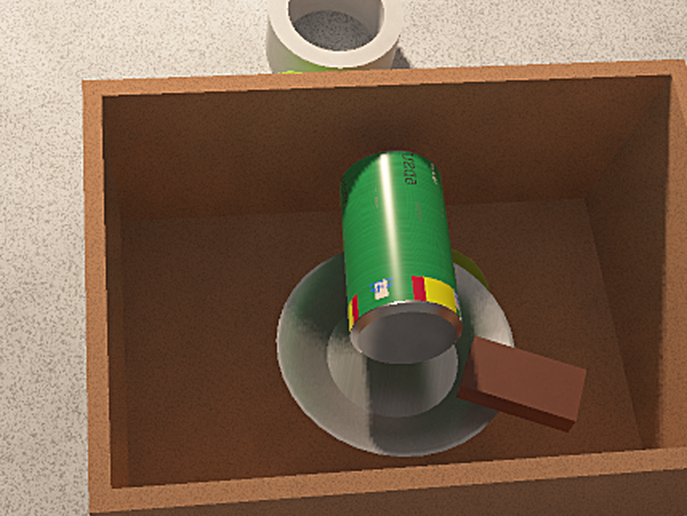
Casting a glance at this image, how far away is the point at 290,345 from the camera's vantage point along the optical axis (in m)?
0.66

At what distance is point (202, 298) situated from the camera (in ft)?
2.49

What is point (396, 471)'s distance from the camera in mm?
553

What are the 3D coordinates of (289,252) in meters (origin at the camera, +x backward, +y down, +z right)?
(-0.784, -0.004, -0.041)

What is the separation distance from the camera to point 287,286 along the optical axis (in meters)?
0.77

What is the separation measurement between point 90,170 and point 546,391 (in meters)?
0.30

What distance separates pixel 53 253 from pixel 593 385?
0.40 metres

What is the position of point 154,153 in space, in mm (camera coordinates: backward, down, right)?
(-695, -70, -125)

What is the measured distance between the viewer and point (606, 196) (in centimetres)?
79.3

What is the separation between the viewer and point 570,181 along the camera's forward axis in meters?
0.81

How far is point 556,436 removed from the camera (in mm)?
749

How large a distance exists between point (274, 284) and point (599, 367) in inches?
9.56

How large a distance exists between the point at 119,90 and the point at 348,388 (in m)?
0.23

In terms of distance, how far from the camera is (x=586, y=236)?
0.82 metres

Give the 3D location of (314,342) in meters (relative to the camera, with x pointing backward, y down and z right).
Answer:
(-0.672, 0.054, -0.018)

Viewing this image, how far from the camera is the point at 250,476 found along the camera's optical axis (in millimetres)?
710
